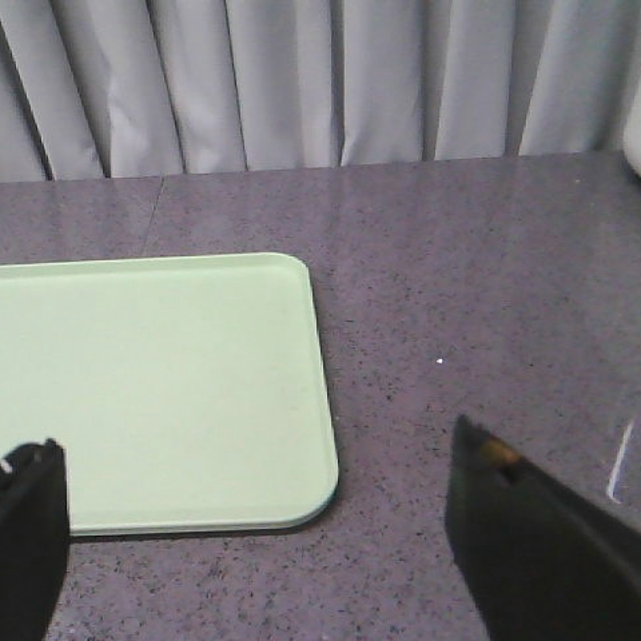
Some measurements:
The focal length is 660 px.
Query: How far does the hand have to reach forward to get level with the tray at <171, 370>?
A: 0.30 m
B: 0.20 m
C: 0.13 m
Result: A: 0.30 m
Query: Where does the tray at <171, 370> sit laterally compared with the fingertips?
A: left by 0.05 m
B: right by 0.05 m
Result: A: left by 0.05 m
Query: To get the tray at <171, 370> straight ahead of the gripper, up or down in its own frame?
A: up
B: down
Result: B: down
